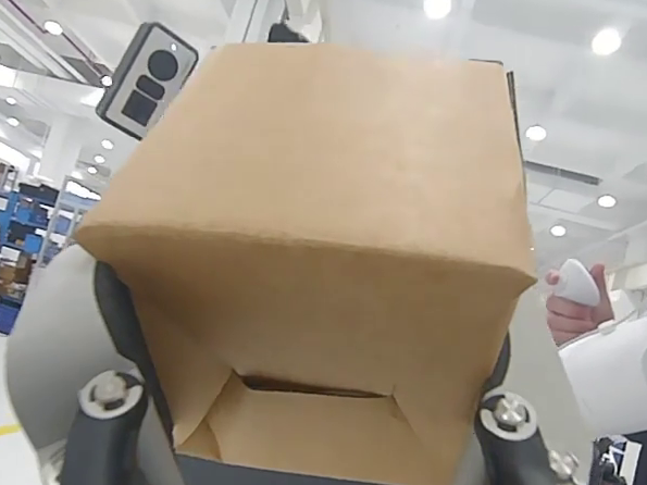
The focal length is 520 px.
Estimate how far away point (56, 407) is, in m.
0.084
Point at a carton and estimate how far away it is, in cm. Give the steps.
Location: (316, 238)
Opposite edges: (80, 229), (530, 285)
Size in the image = √((530 - 80)² + (285 - 229)²) = 453 px
Physical size ≈ 7.7 cm
Distance from the camera = focal length · physical size / size in the image = 520 · 7.7 / 453 = 8.8 cm
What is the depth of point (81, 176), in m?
6.454
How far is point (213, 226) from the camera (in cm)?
8.8
